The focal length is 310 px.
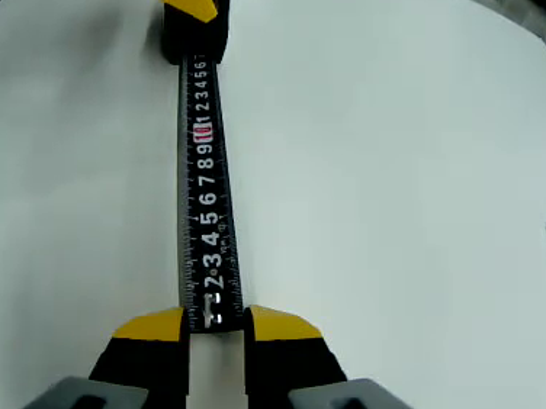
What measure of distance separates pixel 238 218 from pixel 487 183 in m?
0.196

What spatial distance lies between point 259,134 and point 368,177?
0.235 feet

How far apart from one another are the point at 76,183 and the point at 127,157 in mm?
33

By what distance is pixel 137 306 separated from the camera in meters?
0.127

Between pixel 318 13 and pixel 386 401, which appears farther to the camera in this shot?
pixel 318 13

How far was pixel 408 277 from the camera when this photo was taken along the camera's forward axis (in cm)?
15.9

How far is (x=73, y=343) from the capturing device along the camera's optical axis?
112mm

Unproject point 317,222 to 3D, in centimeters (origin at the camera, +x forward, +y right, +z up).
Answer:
(16.3, 2.4, -1.0)

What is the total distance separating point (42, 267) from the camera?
12.2cm

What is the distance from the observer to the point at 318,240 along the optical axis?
6.26 inches

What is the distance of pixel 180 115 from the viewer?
16.1 centimetres

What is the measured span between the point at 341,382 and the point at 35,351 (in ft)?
0.451

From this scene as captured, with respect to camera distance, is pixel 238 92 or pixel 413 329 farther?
pixel 238 92

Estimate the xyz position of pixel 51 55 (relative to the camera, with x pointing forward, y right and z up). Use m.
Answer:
(0.182, -0.180, 0.119)

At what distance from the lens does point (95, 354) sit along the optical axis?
11.3 centimetres

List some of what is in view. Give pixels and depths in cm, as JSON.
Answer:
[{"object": "blade", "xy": [205, 183], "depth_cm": 13.9}]

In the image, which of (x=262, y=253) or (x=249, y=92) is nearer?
(x=262, y=253)

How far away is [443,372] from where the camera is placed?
13.8cm
